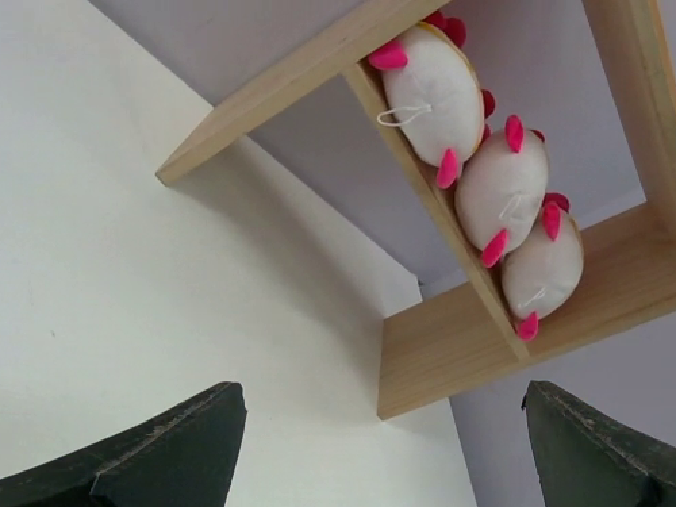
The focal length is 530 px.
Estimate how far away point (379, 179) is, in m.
0.820
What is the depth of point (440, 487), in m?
0.794
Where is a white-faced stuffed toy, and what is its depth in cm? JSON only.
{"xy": [502, 185], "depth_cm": 48.2}
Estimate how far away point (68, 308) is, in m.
0.354
